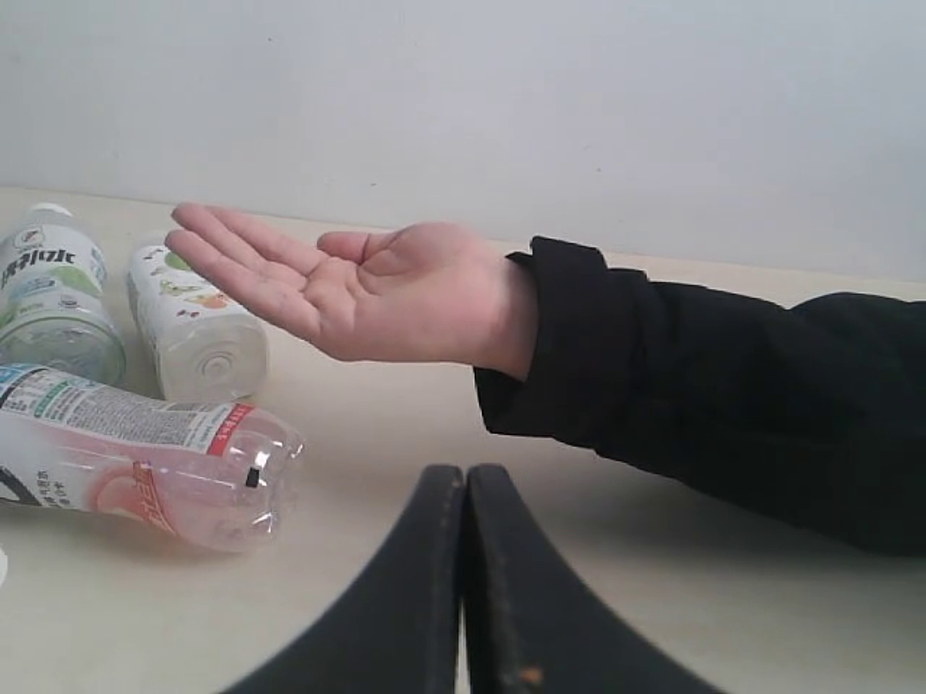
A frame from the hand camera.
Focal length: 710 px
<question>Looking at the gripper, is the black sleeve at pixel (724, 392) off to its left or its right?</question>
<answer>right</answer>
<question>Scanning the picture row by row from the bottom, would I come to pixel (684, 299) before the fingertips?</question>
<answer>no</answer>
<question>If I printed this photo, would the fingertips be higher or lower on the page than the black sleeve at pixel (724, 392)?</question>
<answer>lower</answer>
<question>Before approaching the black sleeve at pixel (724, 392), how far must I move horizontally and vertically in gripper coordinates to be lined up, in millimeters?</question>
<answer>right: 107mm / down: 55mm</answer>
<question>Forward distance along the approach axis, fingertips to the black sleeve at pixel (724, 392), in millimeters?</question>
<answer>154mm</answer>
